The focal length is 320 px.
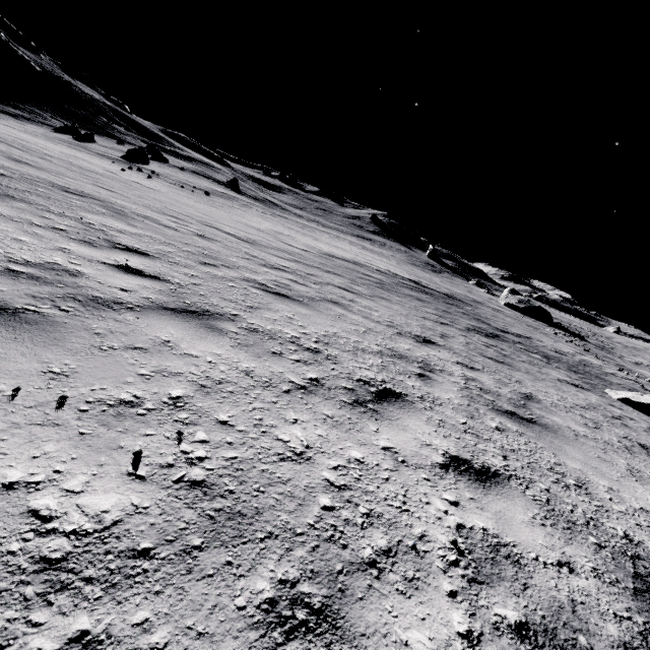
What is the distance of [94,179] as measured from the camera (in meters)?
11.0

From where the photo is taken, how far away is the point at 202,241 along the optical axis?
7.88m

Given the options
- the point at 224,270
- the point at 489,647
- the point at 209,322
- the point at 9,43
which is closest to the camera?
the point at 489,647

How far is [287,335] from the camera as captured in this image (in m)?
3.92

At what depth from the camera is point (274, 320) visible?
4.29 meters

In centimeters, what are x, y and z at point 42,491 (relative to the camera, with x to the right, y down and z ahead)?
(-103, 61, 119)

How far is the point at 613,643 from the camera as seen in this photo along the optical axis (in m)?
1.54

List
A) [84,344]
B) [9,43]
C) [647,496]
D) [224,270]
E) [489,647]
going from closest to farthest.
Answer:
[489,647]
[84,344]
[647,496]
[224,270]
[9,43]

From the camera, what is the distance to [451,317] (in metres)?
13.4

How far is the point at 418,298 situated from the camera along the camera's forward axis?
15.4 m

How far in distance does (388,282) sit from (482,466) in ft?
46.4

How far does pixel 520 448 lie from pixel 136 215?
864 cm

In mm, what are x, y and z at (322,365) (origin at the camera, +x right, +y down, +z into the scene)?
(-27, 428, 3471)

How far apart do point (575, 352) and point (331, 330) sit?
823 inches

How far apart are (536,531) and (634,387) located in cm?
1857

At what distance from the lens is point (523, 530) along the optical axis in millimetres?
2100

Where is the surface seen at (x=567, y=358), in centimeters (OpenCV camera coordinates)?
(1183, 161, 1587)

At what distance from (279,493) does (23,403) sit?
1.28 metres

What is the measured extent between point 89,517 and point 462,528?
6.10 feet

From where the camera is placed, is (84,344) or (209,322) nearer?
(84,344)

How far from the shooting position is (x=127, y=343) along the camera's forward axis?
237 centimetres

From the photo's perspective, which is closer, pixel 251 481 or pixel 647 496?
pixel 251 481

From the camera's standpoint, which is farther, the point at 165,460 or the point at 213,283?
the point at 213,283
